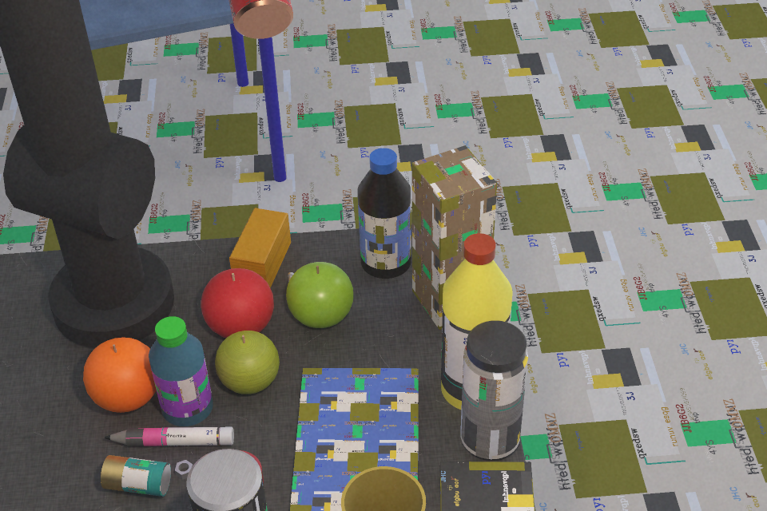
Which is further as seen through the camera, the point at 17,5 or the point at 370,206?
the point at 370,206

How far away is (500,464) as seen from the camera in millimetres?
1156

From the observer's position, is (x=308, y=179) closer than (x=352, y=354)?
No

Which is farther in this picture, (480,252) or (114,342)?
(114,342)

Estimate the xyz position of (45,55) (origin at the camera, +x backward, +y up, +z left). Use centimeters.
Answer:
(-107.2, 18.1, 30.5)

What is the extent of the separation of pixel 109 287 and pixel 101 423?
0.487 feet

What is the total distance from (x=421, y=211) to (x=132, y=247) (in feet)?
1.035

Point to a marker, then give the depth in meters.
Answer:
(174, 437), 1.203 meters

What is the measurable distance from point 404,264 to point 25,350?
0.436 metres

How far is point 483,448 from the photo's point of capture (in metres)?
1.177

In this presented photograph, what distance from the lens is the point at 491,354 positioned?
109.7 centimetres

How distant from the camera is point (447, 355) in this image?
1.200 meters

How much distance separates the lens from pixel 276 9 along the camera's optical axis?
1.438 meters

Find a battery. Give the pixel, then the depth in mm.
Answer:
(136,475), 1153 mm

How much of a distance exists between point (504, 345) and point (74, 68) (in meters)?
0.474

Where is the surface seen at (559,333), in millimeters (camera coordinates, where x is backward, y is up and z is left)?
(-2312, -152, -344)

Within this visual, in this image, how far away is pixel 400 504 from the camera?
3.585 feet

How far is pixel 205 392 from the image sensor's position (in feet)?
4.002

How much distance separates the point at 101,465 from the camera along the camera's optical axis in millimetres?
1199
